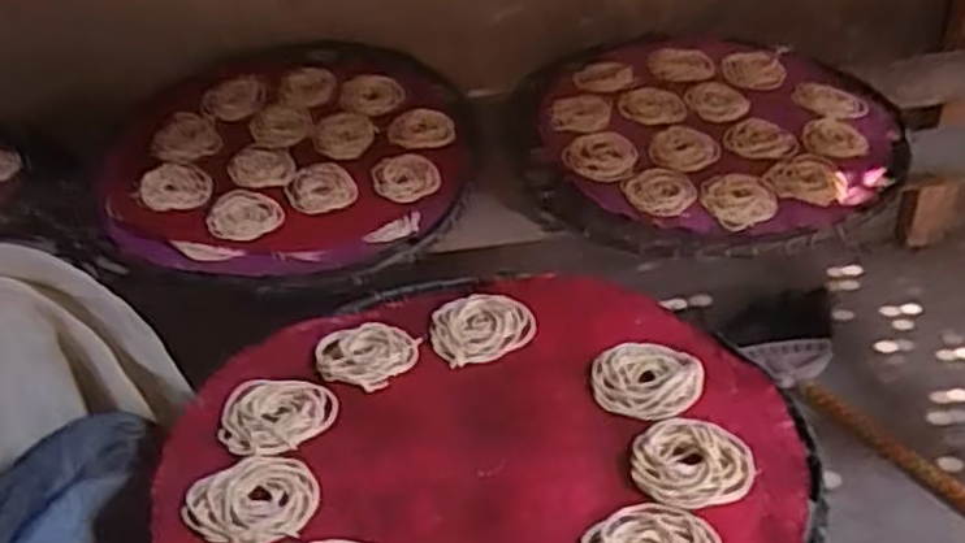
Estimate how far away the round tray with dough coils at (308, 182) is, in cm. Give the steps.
Edges: (95, 185), (475, 150)
True size ≈ 39.4 cm
Size in pixels = √((475 - 95)² + (185 - 150)²) = 382 px
Focal length ≈ 930 px
Distance from the camera = focal length × true size / size in pixels = 930 × 39.4 / 382 = 95.9 cm
